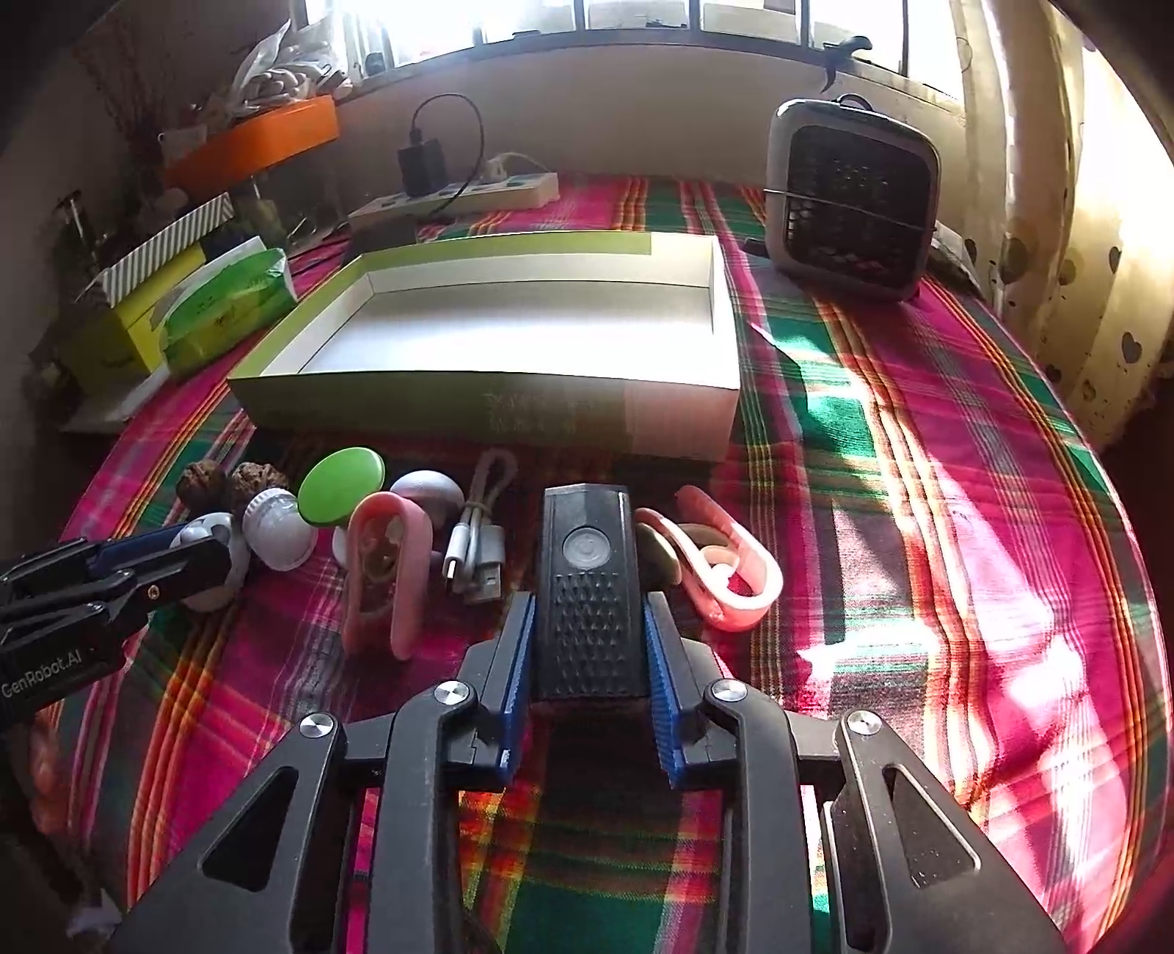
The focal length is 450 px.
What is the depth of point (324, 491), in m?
0.129
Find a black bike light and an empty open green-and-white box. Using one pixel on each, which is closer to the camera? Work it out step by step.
Black bike light: at (588, 588), depth ~ 11.1 cm
Empty open green-and-white box: at (514, 331), depth ~ 22.7 cm
Depths: 11.1 < 22.7
Closer: black bike light
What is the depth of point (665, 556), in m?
0.127
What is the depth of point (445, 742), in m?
0.066
